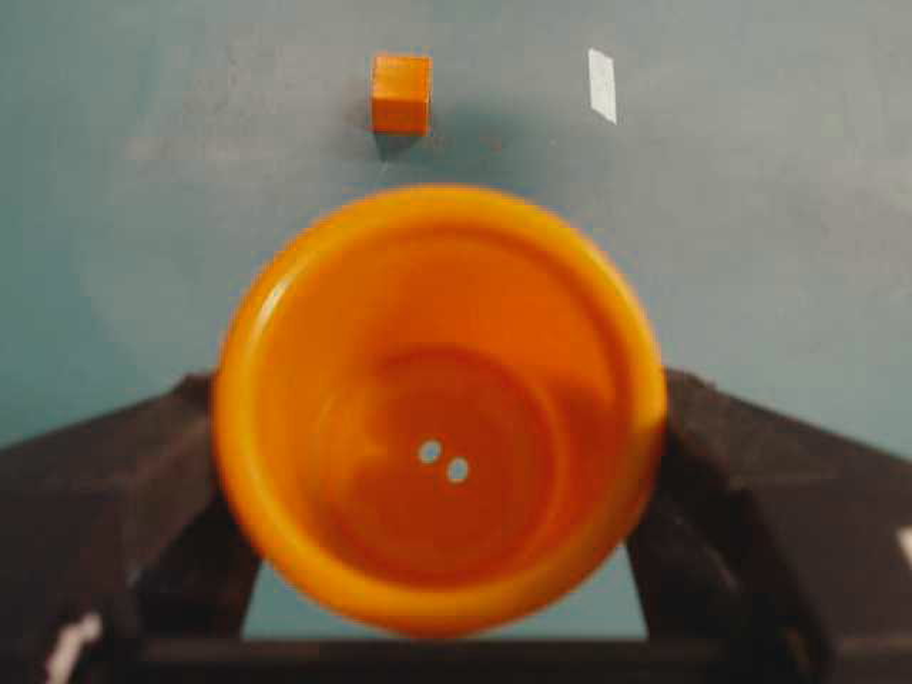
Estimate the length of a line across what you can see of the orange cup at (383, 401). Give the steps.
Actual size ≈ 5.7 cm
Edges: (218, 376), (659, 444)
Apparent size = √((659 − 218)² + (444 − 376)²) = 446 px
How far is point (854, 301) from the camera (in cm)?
39.6
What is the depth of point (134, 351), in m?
0.376
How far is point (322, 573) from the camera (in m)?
0.110
